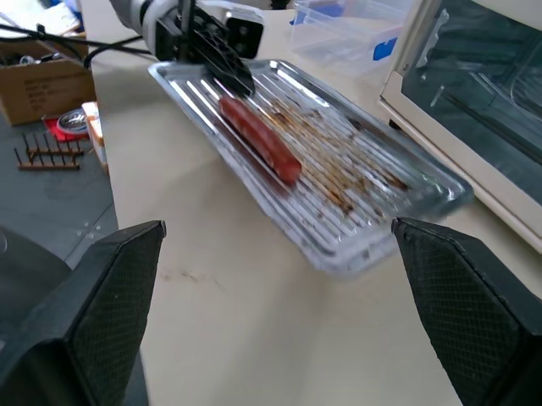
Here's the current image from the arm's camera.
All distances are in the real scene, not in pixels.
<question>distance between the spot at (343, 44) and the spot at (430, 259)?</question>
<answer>roughly 490 millimeters</answer>
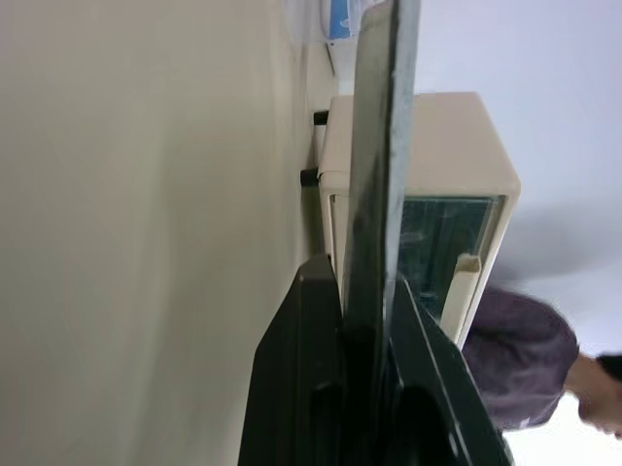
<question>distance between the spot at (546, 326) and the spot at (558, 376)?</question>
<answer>roughly 124 millimeters</answer>
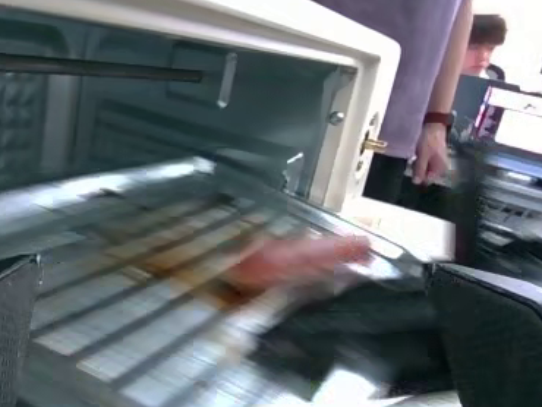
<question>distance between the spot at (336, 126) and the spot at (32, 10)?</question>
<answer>roughly 267 millimeters</answer>
